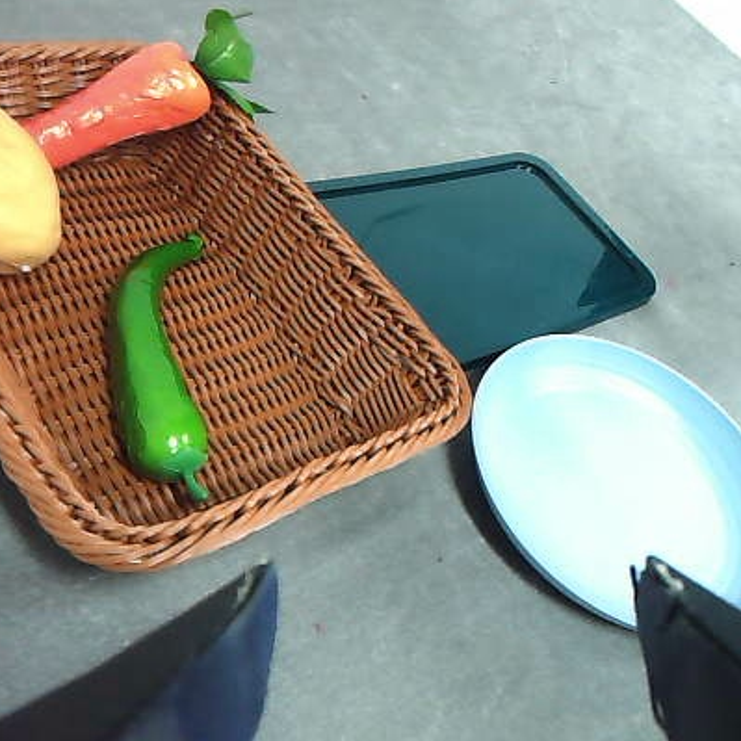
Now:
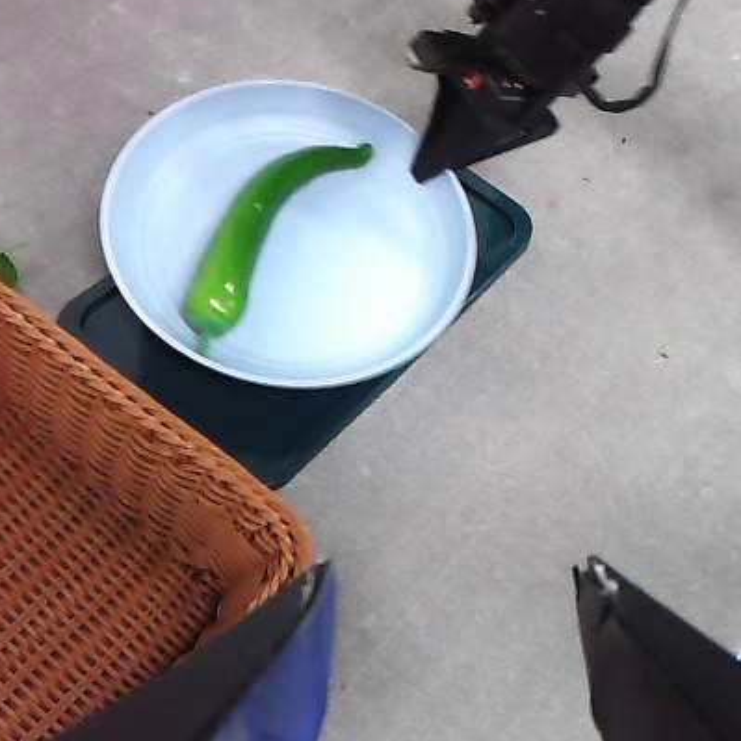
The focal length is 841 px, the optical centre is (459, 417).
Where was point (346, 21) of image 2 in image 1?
[529, 103]
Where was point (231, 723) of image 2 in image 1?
on the gripper
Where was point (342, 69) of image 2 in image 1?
[520, 131]
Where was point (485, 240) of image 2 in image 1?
[615, 283]
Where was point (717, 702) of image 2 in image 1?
on the gripper
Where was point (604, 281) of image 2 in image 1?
[706, 350]
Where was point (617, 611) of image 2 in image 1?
on the gripper
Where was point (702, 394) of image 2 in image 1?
out of view
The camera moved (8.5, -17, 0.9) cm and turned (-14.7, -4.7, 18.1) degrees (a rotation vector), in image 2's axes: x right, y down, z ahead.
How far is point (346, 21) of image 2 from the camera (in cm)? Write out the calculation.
Same point in image 1: (529, 103)
Lens distortion: small
With the camera's turn undone = (529, 103) rotated by (14.7, 4.7, -18.1) degrees = (459, -194)
Parallax in y = -194 − 21 = -215 px
Pixels from centre = -194 − 417 = -611 px
Depth = (focal length × move down − pixels from centre × move ahead) ÷ parallax = (841 × (-17) − (-611) × 0.9) ÷ (-215) = (-14297 − (-549.9)) ÷ (-215) = -13747.1 ÷ (-215) = 63.9 cm
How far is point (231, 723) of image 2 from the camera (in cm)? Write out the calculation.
Same point in image 1: it moves with the camera, so can't triangulate
Estimated depth ≈ 8.6 cm
